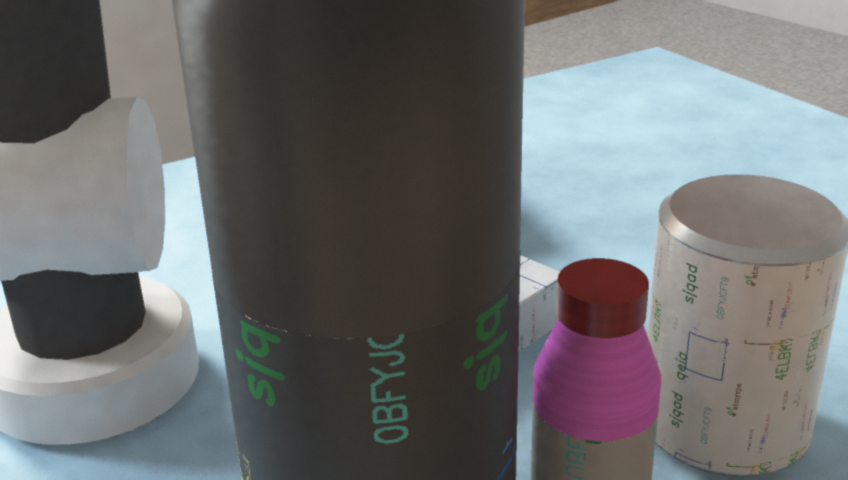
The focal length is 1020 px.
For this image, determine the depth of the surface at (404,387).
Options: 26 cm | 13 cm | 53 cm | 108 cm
26 cm
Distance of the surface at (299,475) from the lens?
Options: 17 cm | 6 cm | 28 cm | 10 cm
28 cm
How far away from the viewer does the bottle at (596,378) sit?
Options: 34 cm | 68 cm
34 cm
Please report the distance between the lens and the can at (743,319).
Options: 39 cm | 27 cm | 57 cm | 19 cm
39 cm
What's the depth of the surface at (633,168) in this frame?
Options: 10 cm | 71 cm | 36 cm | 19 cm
71 cm
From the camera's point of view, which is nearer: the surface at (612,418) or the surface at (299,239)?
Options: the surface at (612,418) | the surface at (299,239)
the surface at (299,239)
